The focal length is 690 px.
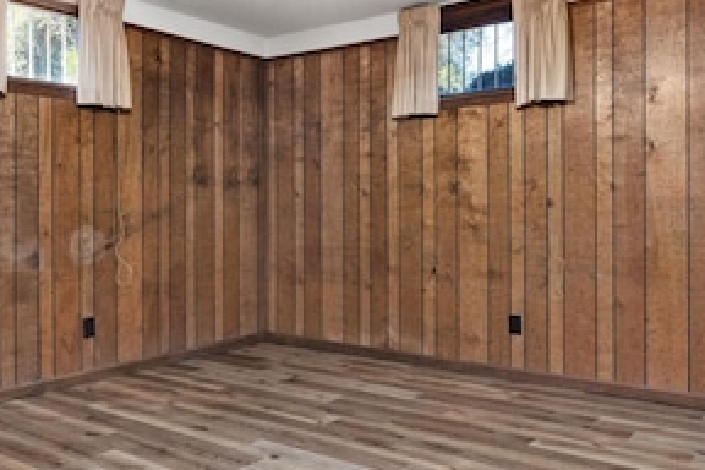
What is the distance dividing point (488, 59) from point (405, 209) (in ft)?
4.00

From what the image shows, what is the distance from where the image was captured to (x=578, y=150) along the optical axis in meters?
4.53

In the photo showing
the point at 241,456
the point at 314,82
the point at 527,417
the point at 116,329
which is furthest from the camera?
the point at 314,82

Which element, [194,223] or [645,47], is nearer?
[645,47]

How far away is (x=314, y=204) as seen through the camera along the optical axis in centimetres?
569

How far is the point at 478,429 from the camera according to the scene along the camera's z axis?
3753 millimetres

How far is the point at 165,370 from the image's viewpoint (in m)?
4.89

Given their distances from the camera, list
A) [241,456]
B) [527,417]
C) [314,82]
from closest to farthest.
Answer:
[241,456]
[527,417]
[314,82]

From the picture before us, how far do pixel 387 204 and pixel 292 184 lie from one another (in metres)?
0.94

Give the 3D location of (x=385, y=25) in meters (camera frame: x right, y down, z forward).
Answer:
(0.23, -1.61, 5.29)

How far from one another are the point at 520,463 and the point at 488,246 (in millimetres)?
1870

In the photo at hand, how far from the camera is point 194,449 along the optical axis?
3.33 meters

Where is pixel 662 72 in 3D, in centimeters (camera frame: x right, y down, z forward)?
(182, -98, 426)

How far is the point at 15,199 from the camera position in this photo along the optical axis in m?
4.09

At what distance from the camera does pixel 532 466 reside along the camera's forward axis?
10.6 feet

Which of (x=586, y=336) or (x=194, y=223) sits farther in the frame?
(x=194, y=223)

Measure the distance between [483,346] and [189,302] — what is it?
2.22m

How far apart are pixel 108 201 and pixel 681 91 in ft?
12.1

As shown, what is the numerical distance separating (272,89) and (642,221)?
3132mm

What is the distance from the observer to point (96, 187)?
15.0 feet

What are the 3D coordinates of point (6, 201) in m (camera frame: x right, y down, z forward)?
(-2.11, -0.20, 4.03)

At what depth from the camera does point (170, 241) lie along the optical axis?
515cm

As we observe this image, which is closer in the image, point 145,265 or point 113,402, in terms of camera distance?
point 113,402
